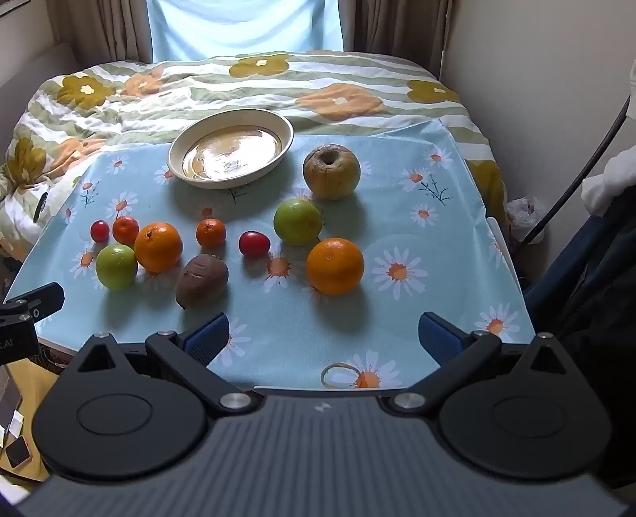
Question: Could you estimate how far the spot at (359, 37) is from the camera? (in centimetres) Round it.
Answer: Roughly 127 centimetres.

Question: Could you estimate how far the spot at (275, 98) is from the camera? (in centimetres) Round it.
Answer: Roughly 90 centimetres.

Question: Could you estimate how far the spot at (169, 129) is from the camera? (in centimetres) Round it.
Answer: Roughly 82 centimetres.

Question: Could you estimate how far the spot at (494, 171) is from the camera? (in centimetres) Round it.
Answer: Roughly 66 centimetres.

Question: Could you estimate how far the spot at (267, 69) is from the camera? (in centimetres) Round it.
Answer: Roughly 102 centimetres.

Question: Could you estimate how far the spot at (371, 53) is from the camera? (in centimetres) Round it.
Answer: Roughly 121 centimetres.

